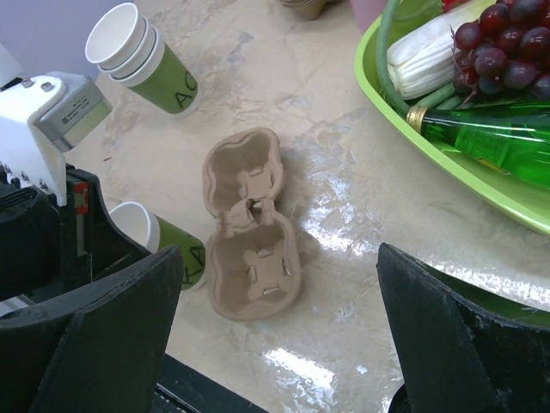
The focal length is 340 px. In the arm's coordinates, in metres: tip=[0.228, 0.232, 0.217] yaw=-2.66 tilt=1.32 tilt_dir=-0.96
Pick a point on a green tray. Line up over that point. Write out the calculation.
Green tray: pixel (528, 195)
Going straight down, the gripper lands at: (378, 308)
Gap right in the image ≈ 0.138 m
Gap up in the image ≈ 0.083 m
Image right, in the arm's axes = (cos(yaw), sin(yaw)) = (cos(-2.66), sin(-2.66)) = (-0.886, -0.463)
Image up, in the arm's axes = (-sin(yaw), cos(yaw)) = (0.463, -0.886)
Move = gap right · image right + gap up · image up = 0.138 · (-0.886, -0.463) + 0.083 · (0.463, -0.886) = (-0.084, -0.137) m
Target = tip + move = (0.228, 0.232) + (-0.084, -0.137) = (0.144, 0.095) m
Length of the move = √((-0.084)² + (-0.137)²) = 0.161 m
Already lined up (within 0.02 m)? 0.161 ≥ 0.02, so no
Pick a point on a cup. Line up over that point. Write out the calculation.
Cup: pixel (153, 232)
Going straight down, the gripper lands at: (378, 308)
Gap right in the image ≈ -0.180 m
Gap up in the image ≈ 0.068 m
Image right, in the arm's axes = (cos(yaw), sin(yaw)) = (cos(-2.66), sin(-2.66)) = (-0.886, -0.463)
Image up, in the arm's axes = (-sin(yaw), cos(yaw)) = (0.463, -0.886)
Move = gap right · image right + gap up · image up = -0.180 · (-0.886, -0.463) + 0.068 · (0.463, -0.886) = (0.191, 0.023) m
Target = tip + move = (0.228, 0.232) + (0.191, 0.023) = (0.419, 0.255) m
Length of the move = √(0.191² + 0.023²) = 0.192 m
Already lined up (within 0.02 m)? 0.192 ≥ 0.02, so no
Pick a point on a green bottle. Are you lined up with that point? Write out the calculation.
Green bottle: pixel (507, 137)
Going straight down, the gripper lands at: (378, 308)
Gap right in the image ≈ 0.127 m
Gap up in the image ≈ 0.116 m
Image right, in the arm's axes = (cos(yaw), sin(yaw)) = (cos(-2.66), sin(-2.66)) = (-0.886, -0.463)
Image up, in the arm's axes = (-sin(yaw), cos(yaw)) = (0.463, -0.886)
Move = gap right · image right + gap up · image up = 0.127 · (-0.886, -0.463) + 0.116 · (0.463, -0.886) = (-0.059, -0.162) m
Target = tip + move = (0.228, 0.232) + (-0.059, -0.162) = (0.169, 0.070) m
Length of the move = √((-0.059)² + (-0.162)²) = 0.172 m
Lined up (within 0.02 m)? 0.172 ≥ 0.02, so no
